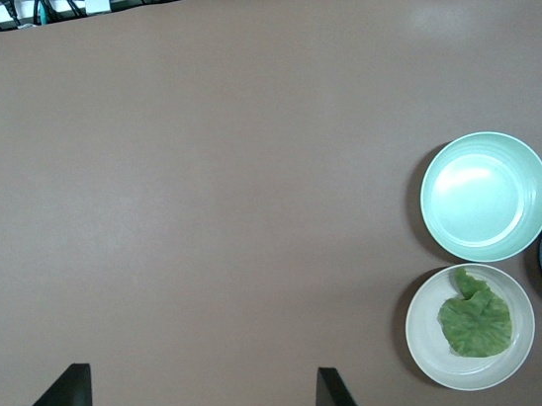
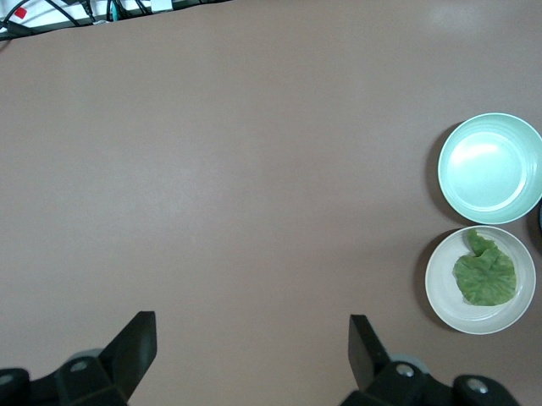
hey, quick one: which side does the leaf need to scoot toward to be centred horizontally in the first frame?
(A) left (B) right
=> A
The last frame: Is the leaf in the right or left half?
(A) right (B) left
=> A
